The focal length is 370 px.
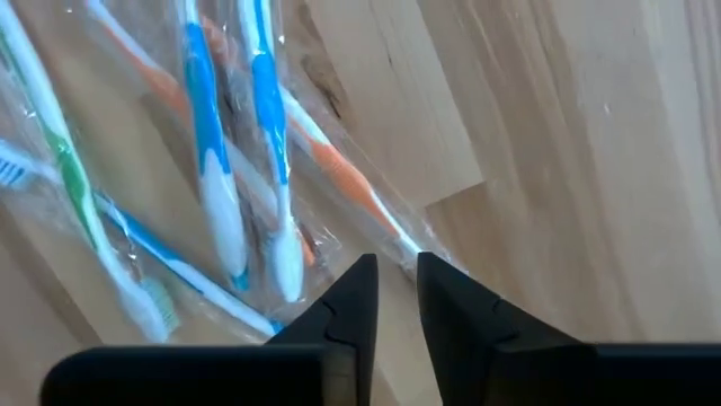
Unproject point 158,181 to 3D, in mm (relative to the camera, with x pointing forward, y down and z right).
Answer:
(175, -10, -101)

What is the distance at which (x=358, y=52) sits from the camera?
0.161 metres

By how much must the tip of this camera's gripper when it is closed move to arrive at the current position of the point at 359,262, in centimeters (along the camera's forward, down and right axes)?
(-1.3, -0.3, -1.3)

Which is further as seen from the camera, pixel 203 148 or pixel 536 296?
pixel 536 296

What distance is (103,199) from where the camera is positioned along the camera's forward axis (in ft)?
0.577

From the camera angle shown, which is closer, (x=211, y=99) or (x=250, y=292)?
(x=211, y=99)

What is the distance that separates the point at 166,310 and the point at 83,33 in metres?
0.134

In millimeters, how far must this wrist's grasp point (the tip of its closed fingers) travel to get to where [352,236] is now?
74

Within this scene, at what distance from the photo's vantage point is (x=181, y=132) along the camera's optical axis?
0.554 feet

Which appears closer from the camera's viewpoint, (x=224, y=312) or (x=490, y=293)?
(x=490, y=293)

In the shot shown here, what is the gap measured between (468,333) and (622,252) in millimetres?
158

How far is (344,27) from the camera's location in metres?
0.159

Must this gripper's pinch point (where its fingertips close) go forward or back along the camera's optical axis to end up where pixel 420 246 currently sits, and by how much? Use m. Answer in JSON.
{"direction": "forward", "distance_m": 0.073}

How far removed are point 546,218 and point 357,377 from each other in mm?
145

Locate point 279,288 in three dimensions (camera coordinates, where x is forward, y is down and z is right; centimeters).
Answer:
(17.3, 4.1, -4.2)

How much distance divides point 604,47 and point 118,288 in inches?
10.04

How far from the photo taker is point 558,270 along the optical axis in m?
0.185

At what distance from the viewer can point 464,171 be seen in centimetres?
17.3

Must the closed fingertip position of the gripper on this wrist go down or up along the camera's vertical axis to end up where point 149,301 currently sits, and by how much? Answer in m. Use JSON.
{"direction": "down", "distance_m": 0.031}

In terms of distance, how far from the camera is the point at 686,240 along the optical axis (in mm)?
181

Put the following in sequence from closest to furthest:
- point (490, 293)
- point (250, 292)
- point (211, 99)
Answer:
point (490, 293) → point (211, 99) → point (250, 292)

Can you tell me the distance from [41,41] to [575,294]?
0.281 meters

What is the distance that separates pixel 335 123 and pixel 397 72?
0.036m

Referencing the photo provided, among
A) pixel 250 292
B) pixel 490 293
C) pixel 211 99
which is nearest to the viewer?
pixel 490 293

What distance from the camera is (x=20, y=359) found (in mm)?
198

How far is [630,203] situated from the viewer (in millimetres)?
176

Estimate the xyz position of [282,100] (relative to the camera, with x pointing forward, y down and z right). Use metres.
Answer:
(0.158, -0.044, -0.037)
